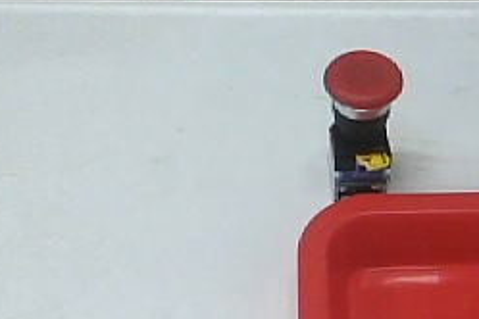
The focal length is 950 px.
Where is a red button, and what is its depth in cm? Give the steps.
Pixel: (364, 79)
Opposite edges: (324, 80), (403, 80)
Apparent size = 403 - 324 = 79 px
Real size ≈ 3.8 cm
Depth = focal length × real size / apparent size = 950 × 3.8 / 79 = 45.7 cm
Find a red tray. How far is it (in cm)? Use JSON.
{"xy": [453, 314], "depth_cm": 45.6}
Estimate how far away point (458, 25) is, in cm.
59.9
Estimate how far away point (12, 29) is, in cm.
57.4
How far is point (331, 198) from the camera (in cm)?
50.3
